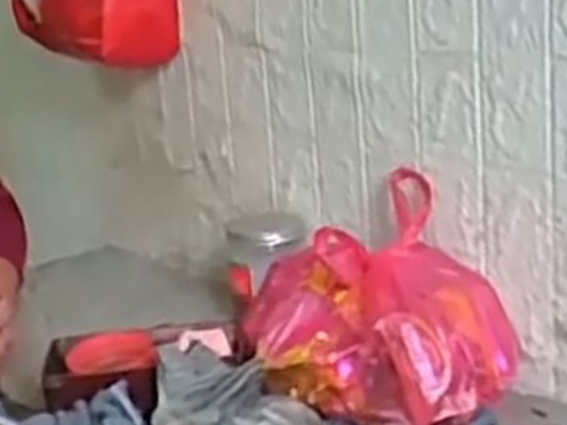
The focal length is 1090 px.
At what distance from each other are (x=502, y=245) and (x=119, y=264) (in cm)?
67.4

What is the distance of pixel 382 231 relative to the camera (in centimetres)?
107.5

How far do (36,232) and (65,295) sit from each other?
1.229 ft

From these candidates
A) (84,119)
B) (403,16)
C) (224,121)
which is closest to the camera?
(403,16)

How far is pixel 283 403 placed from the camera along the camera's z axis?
2.782ft

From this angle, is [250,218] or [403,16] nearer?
[403,16]

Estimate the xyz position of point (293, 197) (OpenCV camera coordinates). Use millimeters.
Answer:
(11, -16, 1180)

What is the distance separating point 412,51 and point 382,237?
0.632 feet

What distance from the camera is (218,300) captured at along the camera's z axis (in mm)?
1315

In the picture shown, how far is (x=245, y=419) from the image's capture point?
81.5 centimetres

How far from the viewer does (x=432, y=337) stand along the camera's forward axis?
883 millimetres

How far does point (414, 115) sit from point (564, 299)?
223mm

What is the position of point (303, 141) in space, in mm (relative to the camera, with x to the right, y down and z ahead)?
(21, -74, 1144)

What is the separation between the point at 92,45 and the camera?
124.0 cm

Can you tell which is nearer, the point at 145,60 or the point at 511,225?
the point at 511,225

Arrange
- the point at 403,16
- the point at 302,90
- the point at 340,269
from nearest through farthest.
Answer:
the point at 340,269 < the point at 403,16 < the point at 302,90

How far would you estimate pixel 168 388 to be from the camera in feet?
2.851

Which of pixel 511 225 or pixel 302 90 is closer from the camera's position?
pixel 511 225

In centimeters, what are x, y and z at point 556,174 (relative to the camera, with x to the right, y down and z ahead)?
(22.4, -3.1, 89.4)

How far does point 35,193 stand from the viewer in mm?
1751

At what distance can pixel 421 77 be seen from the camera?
991 millimetres

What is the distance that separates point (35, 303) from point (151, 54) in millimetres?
341

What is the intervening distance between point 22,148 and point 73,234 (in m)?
0.171
